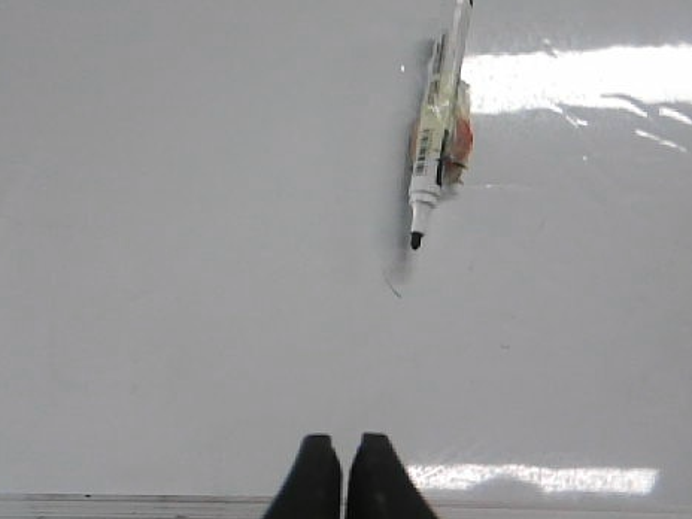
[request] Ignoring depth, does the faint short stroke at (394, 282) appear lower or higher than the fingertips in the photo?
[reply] Higher.
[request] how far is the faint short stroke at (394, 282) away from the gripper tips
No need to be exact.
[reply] 23 centimetres.
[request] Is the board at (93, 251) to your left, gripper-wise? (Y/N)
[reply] Y.
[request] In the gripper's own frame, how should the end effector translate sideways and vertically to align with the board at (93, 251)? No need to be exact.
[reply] 12 centimetres left and 4 centimetres down.
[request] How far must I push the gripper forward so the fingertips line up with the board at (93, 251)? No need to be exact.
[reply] 24 centimetres.
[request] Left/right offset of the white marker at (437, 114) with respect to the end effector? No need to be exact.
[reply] 5 centimetres right.
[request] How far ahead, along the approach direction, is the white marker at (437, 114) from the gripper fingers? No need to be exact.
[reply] 25 centimetres.
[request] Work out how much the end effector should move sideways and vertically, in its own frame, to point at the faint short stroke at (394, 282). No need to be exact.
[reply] 3 centimetres right and 5 centimetres down.
